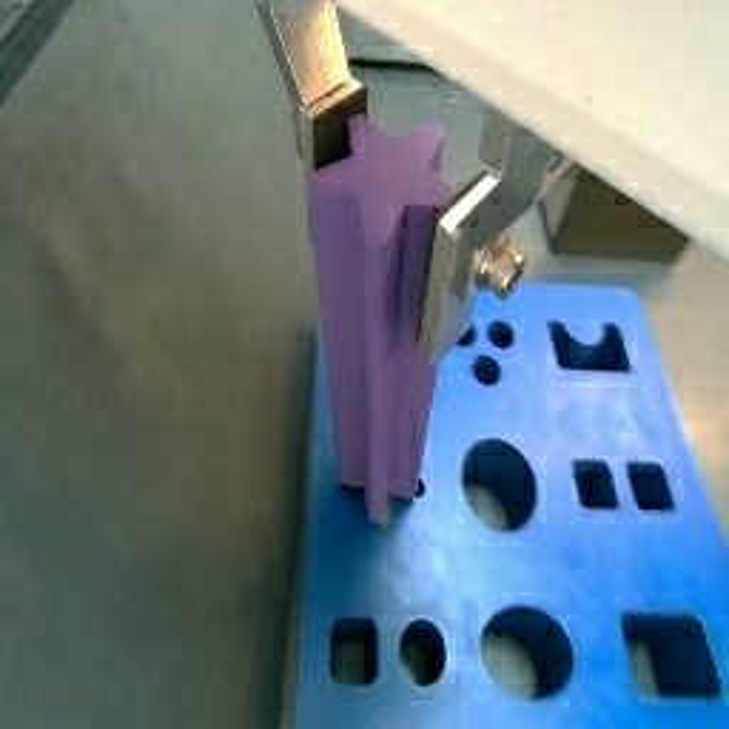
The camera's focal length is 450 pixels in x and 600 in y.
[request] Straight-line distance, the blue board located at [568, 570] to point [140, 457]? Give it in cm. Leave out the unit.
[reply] 22.0
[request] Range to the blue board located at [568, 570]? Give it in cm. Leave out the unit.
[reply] 23.2
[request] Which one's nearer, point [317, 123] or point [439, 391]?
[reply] point [317, 123]
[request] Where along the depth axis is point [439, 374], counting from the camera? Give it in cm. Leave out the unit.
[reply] 28.4
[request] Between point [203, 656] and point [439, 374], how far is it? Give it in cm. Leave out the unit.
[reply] 17.7
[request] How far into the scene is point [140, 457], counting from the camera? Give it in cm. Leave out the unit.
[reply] 21.3
